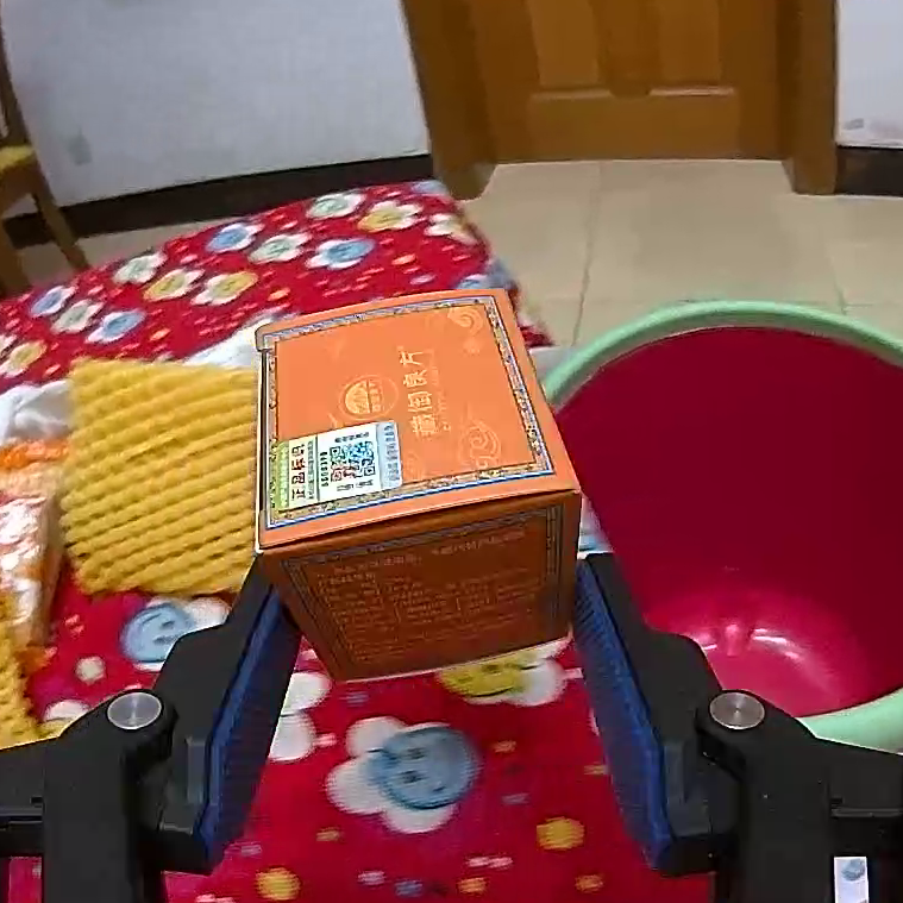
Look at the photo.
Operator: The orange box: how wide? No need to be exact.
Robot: 4 centimeters.
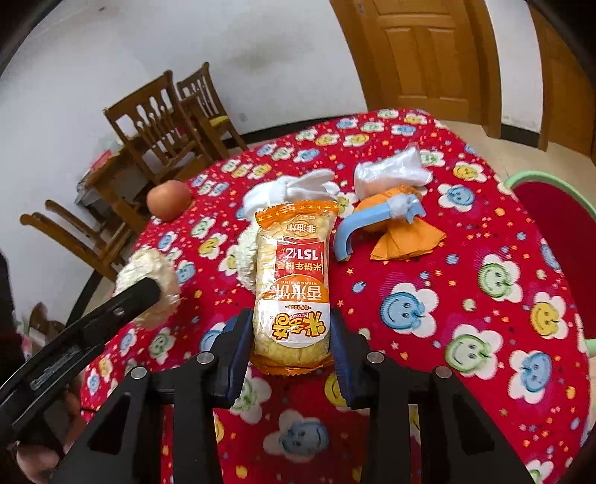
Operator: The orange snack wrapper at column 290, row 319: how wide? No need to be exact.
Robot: 4 centimeters.
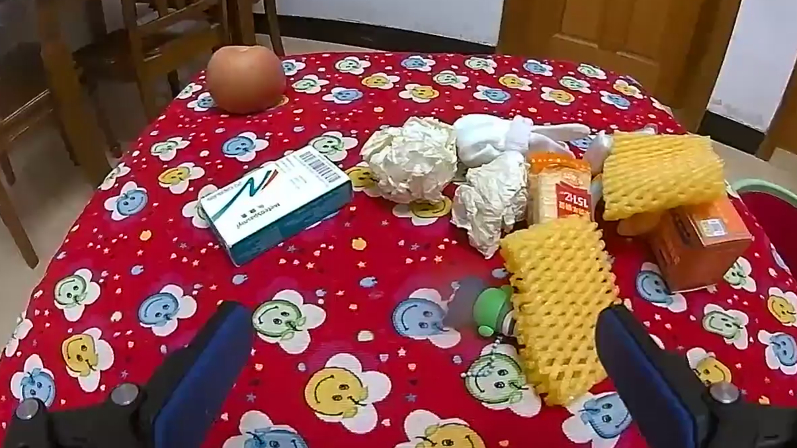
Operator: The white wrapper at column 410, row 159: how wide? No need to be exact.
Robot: 5 centimeters.
